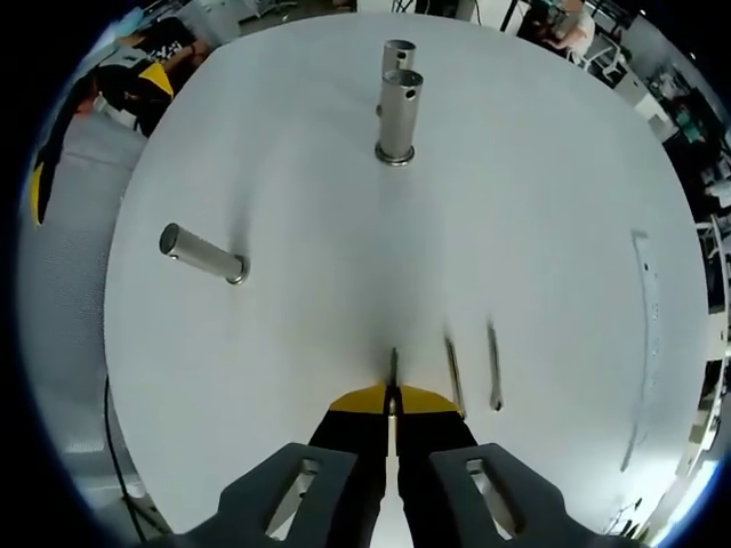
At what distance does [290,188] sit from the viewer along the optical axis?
0.143m

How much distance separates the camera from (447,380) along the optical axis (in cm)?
12.3

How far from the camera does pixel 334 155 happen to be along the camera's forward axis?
148 mm

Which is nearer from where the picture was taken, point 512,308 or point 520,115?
point 512,308

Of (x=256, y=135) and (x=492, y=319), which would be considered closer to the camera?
(x=492, y=319)

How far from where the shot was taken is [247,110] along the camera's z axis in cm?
16.0

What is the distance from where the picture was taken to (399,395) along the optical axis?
9.8 centimetres

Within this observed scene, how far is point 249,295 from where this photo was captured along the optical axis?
0.425 feet

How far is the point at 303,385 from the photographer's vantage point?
121 millimetres

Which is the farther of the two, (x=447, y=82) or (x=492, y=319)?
(x=447, y=82)

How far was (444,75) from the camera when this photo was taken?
173mm

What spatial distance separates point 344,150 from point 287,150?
0.141ft

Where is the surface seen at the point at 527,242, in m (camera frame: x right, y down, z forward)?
(0.099, -0.025, 0.140)

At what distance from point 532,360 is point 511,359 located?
1.8 centimetres

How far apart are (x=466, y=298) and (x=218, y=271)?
13.8 cm

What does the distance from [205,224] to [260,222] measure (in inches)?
1.95

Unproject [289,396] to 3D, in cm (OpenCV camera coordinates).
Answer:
(-5.1, 6.6, 11.9)

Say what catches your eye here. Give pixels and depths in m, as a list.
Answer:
- thin metal cotter pin (393, 368): 0.124 m
